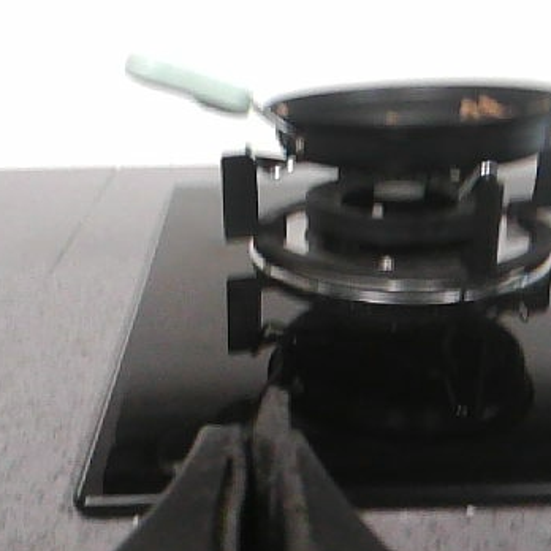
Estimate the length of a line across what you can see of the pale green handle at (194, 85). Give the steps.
True span ~ 6.4 cm
Endpoints: (126, 63), (252, 105)
Span in pixels = sqrt((252 - 126)**2 + (105 - 63)**2) = 133 px
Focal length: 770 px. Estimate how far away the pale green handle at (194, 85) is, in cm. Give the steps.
Distance = focal length * true span / span in pixels = 770 * 6.4 / 133 = 37.1 cm
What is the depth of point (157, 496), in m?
0.252
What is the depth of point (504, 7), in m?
0.676
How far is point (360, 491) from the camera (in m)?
0.252
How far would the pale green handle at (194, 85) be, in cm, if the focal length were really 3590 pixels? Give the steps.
Distance = focal length * true span / span in pixels = 3590 * 6.4 / 133 = 172.8 cm
